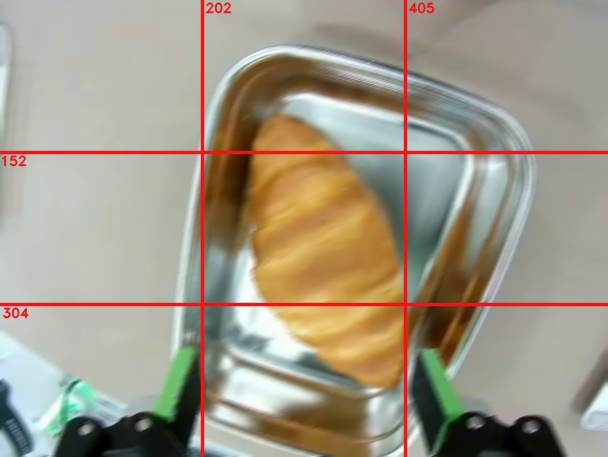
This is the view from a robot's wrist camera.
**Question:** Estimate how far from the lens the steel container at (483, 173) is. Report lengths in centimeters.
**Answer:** Approximately 16.3 cm.

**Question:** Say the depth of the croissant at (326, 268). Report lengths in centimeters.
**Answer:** Approximately 15.9 cm.

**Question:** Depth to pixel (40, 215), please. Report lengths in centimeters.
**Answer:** Approximately 23.6 cm.

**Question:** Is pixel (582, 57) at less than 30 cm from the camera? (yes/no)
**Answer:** Yes.

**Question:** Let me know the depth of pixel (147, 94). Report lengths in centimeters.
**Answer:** Approximately 19.4 cm.

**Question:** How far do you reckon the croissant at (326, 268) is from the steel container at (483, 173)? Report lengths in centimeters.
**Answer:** Approximately 8.6 cm.

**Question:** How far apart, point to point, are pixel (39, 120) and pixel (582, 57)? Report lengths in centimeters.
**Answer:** Approximately 33.7 cm.

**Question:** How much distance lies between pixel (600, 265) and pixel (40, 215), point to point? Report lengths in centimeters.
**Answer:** Approximately 37.9 cm.

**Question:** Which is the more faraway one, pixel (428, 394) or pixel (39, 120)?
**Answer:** Pixel (39, 120).

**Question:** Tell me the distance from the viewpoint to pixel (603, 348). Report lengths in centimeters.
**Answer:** Approximately 19.2 cm.

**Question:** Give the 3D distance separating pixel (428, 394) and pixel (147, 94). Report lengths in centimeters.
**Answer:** Approximately 20.1 cm.

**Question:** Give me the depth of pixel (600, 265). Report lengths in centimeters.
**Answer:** Approximately 17.8 cm.

